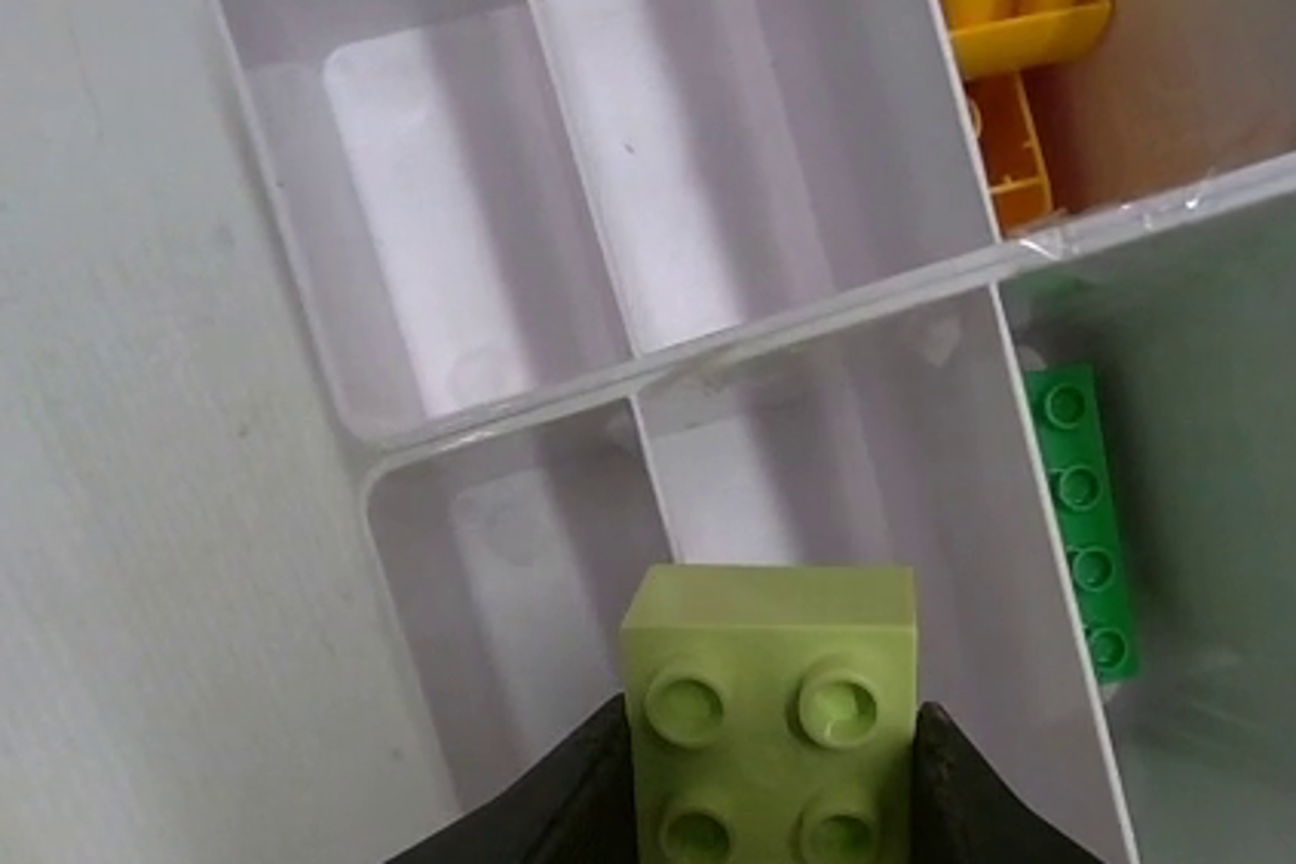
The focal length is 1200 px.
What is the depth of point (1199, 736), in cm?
23.6
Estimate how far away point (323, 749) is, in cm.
26.2
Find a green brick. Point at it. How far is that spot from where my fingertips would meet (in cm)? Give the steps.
Where the fingertips would meet: at (777, 731), depth ≈ 14.9 cm
Green brick: at (770, 678), depth ≈ 12.7 cm
Forward = object depth - fingertip depth = 12.7 - 14.9 = -2.2 cm
Right of the fingertips ≈ 0.0 cm
Down from the fingertips ≈ -0.8 cm
Total distance = sqrt(forward^2 + right^2 + down^2) = sqrt((-2.2)^2 + 0.0^2 + (-0.8)^2) = 2.3 cm
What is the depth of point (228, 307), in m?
0.253
